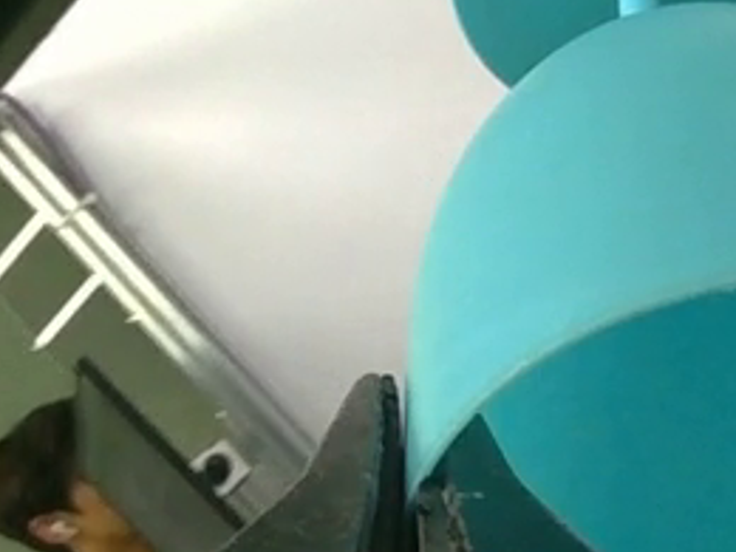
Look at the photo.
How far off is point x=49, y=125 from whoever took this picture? Point x=49, y=125 sits about 100.3 cm away.
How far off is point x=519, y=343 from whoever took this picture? Point x=519, y=343 sits about 10.8 cm away.
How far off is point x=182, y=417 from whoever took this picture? Point x=182, y=417 sits about 99.2 cm away.
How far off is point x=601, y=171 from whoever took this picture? Point x=601, y=171 sits about 12.5 cm away.
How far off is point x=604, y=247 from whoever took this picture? Point x=604, y=247 sits about 11.3 cm away.
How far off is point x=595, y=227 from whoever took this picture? Point x=595, y=227 sits about 11.7 cm away.
